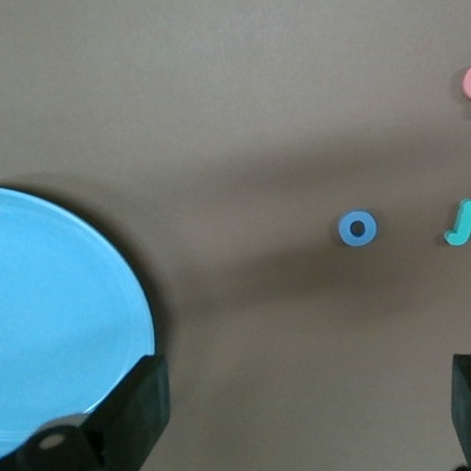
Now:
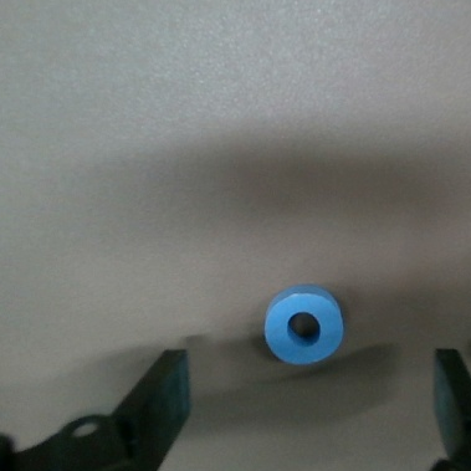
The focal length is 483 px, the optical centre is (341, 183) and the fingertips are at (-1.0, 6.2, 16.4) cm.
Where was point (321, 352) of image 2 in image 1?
[366, 239]
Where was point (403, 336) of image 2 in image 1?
[404, 233]
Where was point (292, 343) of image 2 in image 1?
[352, 236]
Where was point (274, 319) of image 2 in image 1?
[343, 225]
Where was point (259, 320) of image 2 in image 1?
[335, 226]
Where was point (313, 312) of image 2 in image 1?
[362, 220]
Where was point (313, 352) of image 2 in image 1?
[363, 239]
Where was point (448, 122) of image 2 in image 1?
[424, 130]
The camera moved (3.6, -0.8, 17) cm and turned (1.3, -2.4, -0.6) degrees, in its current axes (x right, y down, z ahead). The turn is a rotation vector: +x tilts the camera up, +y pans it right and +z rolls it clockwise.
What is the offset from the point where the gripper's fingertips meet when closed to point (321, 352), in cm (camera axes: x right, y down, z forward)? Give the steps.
Match in image 1: (366, 239)
Lens distortion: small
Without the rotation = (366, 239) rotated by (-1.3, 2.4, 0.6) degrees = (386, 251)
Shift in y = 251 - 352 = -101 px
Pixels from centre = 251 - 183 = 68 px
Depth = (focal length × move down - pixels from centre × move ahead) / shift = (483 × (-0.8) - 68 × 17) / (-101) = (-386.4 - 1156) / (-101) = -1542.4 / (-101) = 15.3 cm
Right of the camera = (x - centre x) × depth / focal length = (321 - 341) × 15.3 / 483 = -0.6 cm
Down from the camera = (y - centre y) × depth / focal length = (352 - 183) × 15.3 / 483 = 5.4 cm
Offset = (right, down, depth) - fingertips = (-0.6, 5.4, 15.3) - (-1.0, 6.2, 16.4) = (0.4, -0.8, -1.1) cm
Is that point where the fingertips would close? yes
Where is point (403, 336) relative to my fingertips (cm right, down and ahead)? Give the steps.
Match in image 1: (404, 233)
Lens distortion: small
Without the rotation = (404, 233) rotated by (-1.3, 2.4, 0.6) degrees = (424, 245)
Shift in y = 245 - 336 = -91 px
Pixels from centre = 245 - 183 = 62 px
Depth = (focal length × move down - pixels from centre × move ahead) / shift = (483 × (-0.8) - 62 × 17) / (-91) = (-386.4 - 1054) / (-91) = -1440.4 / (-91) = 15.8 cm
Right of the camera = (x - centre x) × depth / focal length = (403 - 341) × 15.8 / 483 = 2.0 cm
Down from the camera = (y - centre y) × depth / focal length = (336 - 183) × 15.8 / 483 = 5.0 cm
Offset = (right, down, depth) - fingertips = (2.0, 5.0, 15.8) - (-1.0, 6.2, 16.4) = (3.0, -1.2, -0.6) cm
Is that point where the fingertips would close? maybe
